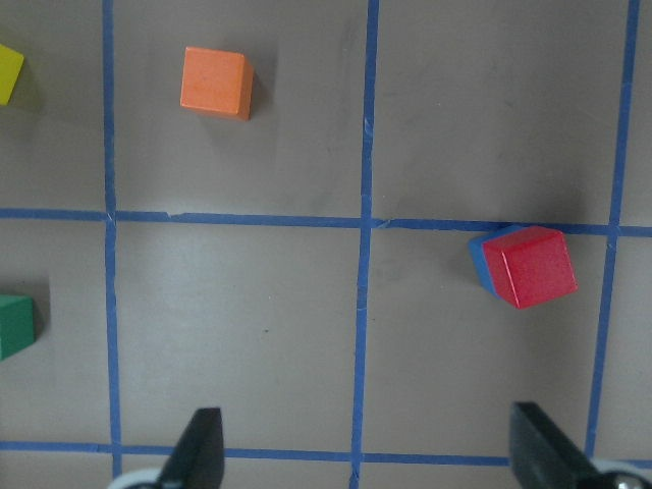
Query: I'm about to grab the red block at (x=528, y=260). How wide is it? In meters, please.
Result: 0.060 m
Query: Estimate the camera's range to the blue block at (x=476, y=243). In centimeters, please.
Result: 43.2 cm
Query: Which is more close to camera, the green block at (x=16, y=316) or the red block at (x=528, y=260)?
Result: The red block
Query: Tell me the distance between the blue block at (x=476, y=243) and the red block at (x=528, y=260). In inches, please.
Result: 2.9 in
